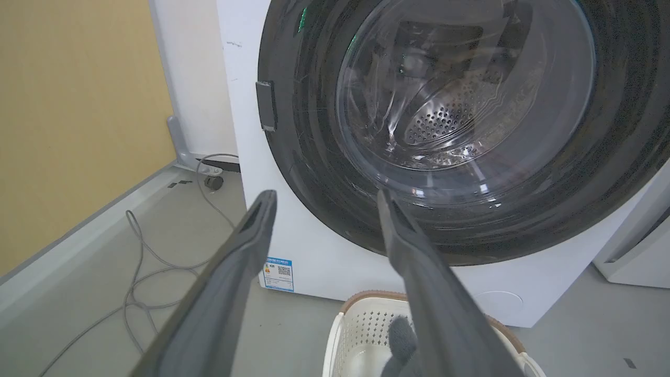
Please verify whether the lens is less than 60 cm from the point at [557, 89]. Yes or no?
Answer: yes
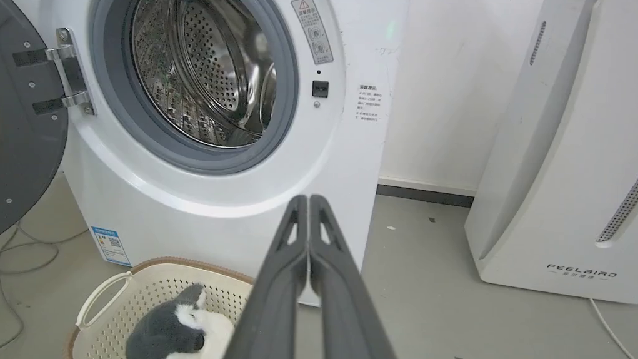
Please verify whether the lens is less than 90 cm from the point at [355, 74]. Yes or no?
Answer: yes
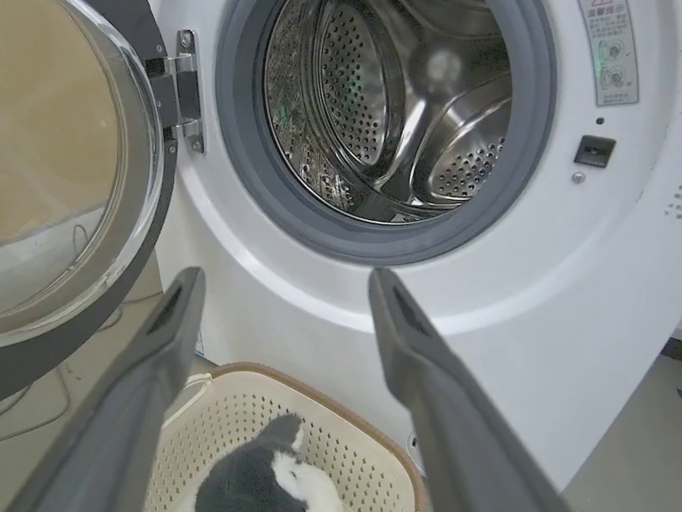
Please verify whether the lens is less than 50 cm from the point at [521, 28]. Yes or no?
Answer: yes
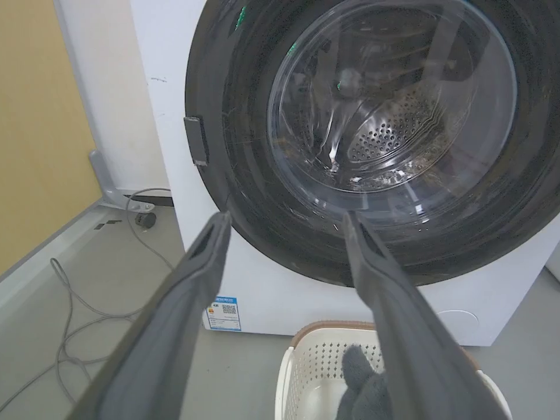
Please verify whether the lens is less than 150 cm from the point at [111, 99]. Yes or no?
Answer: yes
